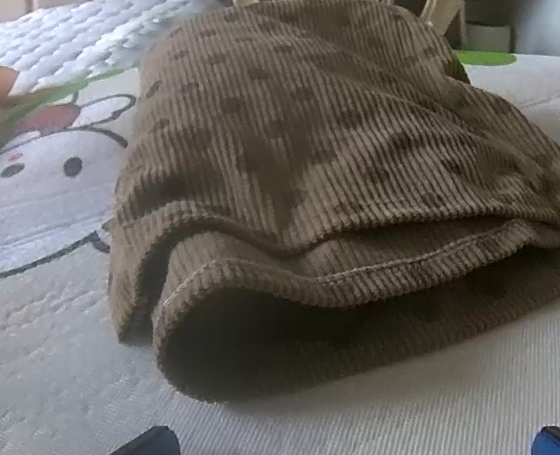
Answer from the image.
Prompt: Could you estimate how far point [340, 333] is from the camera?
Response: 190 millimetres.

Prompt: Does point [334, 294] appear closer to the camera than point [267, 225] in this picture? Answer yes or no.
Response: Yes.

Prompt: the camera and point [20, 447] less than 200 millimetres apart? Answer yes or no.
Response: Yes.

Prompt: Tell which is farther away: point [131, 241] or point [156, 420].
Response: Point [131, 241].

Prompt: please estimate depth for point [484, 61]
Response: 439 millimetres.

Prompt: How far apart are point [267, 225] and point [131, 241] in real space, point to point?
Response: 50 millimetres.

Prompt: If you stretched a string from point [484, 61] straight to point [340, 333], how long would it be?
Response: 345 millimetres.

